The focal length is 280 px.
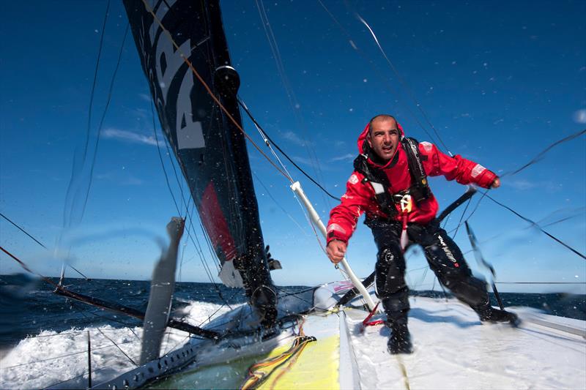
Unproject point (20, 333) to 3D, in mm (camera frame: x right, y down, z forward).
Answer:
(-6992, 3557, 7207)

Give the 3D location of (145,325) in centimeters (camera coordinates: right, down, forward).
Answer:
(-147, 130, 279)

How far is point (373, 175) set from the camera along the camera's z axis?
7.02 ft

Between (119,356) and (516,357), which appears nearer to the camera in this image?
(516,357)

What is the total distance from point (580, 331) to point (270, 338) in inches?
94.4

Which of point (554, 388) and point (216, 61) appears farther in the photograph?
point (216, 61)

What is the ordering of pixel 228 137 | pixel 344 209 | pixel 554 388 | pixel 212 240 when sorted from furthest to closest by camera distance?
pixel 212 240, pixel 228 137, pixel 344 209, pixel 554 388

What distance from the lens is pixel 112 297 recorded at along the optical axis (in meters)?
14.2

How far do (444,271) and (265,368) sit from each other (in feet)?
4.71

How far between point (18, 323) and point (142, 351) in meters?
9.12

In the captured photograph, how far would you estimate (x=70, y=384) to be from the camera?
5.42 ft

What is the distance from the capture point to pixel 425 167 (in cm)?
221

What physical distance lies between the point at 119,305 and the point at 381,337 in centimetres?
242

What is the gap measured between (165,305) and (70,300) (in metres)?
1.06

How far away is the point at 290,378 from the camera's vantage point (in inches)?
59.5

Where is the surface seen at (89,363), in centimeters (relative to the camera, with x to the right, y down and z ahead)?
(-119, 99, 165)

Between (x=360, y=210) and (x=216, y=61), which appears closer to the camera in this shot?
(x=360, y=210)

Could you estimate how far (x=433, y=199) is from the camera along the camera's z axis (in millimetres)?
2238

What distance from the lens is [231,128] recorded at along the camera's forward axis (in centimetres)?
323

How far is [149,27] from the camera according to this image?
4379 millimetres

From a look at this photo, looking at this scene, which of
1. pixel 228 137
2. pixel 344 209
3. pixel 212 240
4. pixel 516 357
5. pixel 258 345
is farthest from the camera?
pixel 212 240

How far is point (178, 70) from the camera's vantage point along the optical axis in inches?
153

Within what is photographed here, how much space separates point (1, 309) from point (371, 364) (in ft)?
43.8
